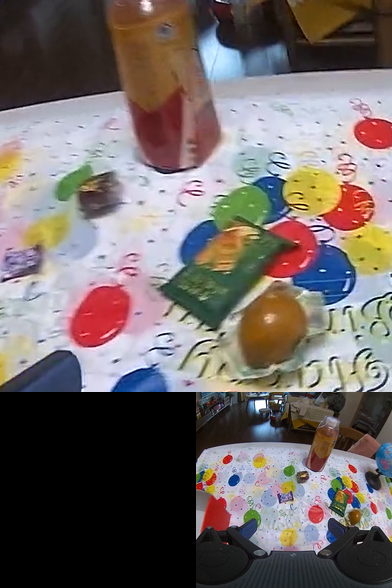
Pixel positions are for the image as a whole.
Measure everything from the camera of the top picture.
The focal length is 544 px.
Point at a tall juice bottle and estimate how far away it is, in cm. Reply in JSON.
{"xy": [169, 78], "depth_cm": 39.7}
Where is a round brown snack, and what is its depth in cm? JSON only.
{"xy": [273, 323], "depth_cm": 29.8}
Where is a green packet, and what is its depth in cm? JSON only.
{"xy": [231, 270], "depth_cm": 35.1}
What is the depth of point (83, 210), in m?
0.420
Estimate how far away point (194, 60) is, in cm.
40.4
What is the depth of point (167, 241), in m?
0.394
